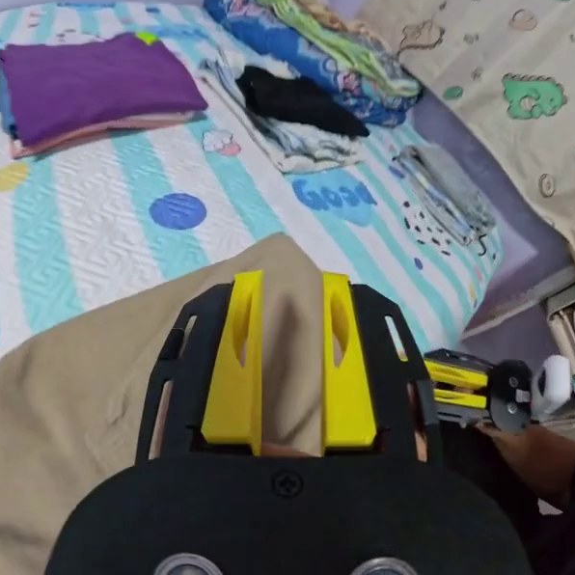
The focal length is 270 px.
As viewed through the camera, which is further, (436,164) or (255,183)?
(436,164)

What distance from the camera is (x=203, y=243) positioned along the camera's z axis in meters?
0.360

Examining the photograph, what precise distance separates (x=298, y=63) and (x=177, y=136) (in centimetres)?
62.1

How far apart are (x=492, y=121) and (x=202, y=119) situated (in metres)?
1.088

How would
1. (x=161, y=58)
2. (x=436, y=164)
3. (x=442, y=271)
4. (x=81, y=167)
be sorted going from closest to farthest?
(x=81, y=167)
(x=161, y=58)
(x=442, y=271)
(x=436, y=164)

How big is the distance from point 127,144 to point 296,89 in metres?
0.424

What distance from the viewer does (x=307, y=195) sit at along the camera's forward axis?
0.525 meters

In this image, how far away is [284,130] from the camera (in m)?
0.492

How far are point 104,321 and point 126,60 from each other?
488mm

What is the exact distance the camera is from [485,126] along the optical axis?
792mm

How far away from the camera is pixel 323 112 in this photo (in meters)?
0.546

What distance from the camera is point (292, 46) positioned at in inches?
28.48

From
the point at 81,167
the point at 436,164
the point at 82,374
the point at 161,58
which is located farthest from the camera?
the point at 436,164

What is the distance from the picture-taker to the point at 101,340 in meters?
0.225

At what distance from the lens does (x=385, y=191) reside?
72.3cm

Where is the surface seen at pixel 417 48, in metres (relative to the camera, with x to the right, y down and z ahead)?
(0.582, -1.070, 0.837)

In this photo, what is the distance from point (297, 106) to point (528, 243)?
1.173 meters

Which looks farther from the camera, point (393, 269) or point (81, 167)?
point (393, 269)

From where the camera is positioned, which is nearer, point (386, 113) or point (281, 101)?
point (281, 101)

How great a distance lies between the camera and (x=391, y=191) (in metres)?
0.741

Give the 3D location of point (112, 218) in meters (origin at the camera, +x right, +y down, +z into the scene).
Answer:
(-0.231, -0.088, 0.307)

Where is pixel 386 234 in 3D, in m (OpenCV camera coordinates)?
(0.233, -0.123, 0.604)

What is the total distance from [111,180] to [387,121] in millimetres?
1121
